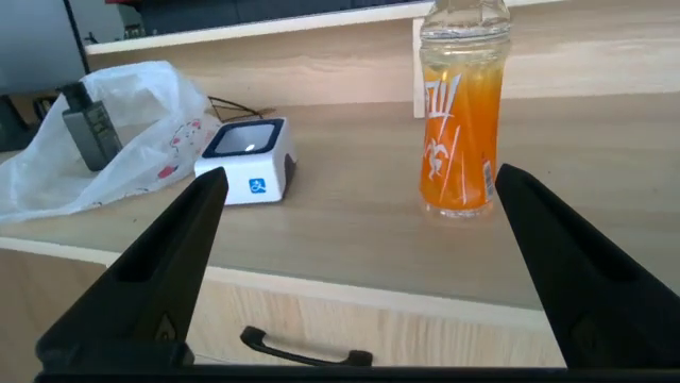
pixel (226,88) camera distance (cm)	81.4
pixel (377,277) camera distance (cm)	26.5
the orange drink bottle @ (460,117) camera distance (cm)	26.5
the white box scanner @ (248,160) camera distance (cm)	36.8
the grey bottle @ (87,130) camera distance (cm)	55.4
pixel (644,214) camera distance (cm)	27.8
